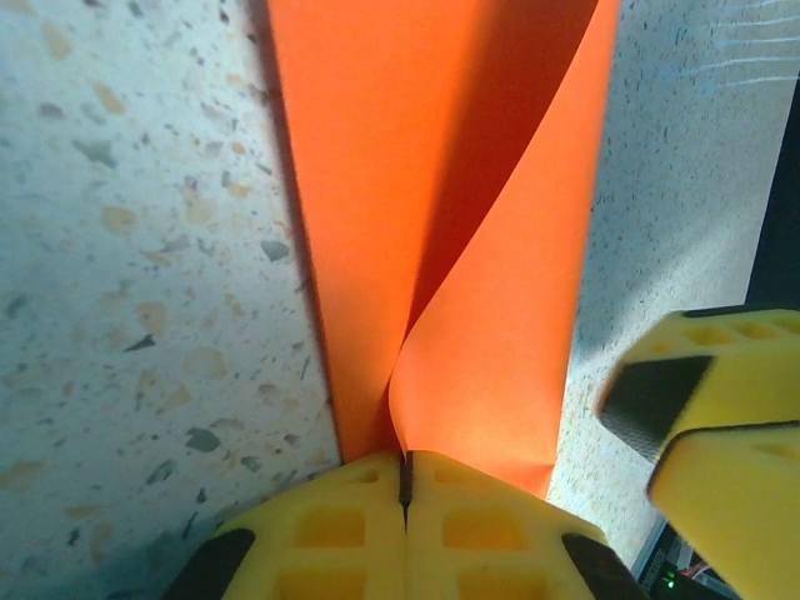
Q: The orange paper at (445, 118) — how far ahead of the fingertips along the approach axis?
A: 1.8 centimeters.
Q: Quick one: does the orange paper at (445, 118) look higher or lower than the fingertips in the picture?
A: Higher.
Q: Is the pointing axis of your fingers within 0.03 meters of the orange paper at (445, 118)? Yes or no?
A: No.
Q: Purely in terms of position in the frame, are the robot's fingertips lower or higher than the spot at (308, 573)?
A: Higher.
